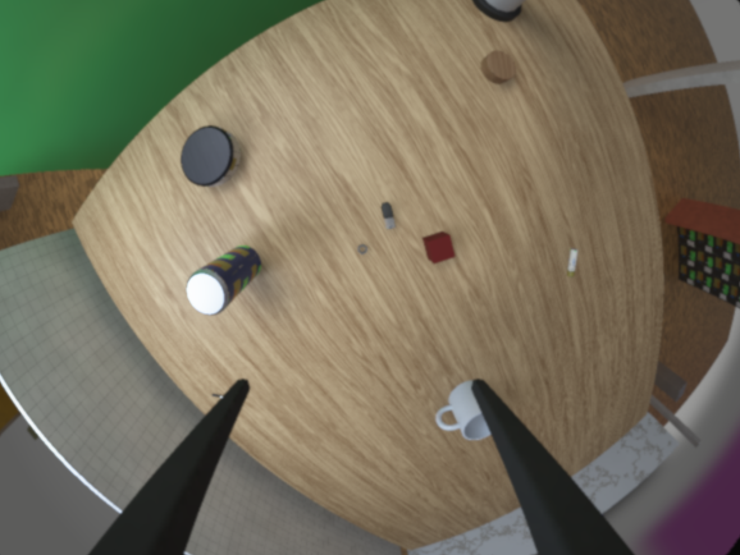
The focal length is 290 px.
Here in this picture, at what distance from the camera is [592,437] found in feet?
2.118

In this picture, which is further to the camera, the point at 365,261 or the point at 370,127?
the point at 365,261

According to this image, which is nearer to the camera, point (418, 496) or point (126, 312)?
point (126, 312)

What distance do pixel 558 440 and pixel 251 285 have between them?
0.880 m

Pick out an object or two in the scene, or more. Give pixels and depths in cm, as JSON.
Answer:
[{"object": "cube", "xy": [438, 247], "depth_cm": 37.8}, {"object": "cylinder", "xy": [498, 67], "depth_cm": 30.8}, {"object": "can", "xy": [223, 279], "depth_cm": 27.3}, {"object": "plug", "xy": [388, 215], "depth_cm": 38.0}, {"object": "mug", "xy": [464, 413], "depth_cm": 43.7}, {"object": "battery", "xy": [572, 262], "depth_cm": 42.4}]

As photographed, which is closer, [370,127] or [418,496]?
[370,127]

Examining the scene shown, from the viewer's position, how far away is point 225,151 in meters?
0.315

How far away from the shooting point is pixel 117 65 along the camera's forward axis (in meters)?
0.250

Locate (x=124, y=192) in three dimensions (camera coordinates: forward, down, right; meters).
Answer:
(0.342, -0.140, -0.410)

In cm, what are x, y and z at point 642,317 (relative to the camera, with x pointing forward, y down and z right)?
(50.7, 11.1, 70.9)

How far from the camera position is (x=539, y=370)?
508 millimetres

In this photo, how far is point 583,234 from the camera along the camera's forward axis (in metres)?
0.423

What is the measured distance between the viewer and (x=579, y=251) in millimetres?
432

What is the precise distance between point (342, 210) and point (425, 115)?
0.180 m

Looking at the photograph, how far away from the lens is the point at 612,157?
0.381m

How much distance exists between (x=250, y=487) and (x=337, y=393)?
1.209 ft

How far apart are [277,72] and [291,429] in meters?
0.621

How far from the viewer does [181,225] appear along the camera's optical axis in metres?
0.371
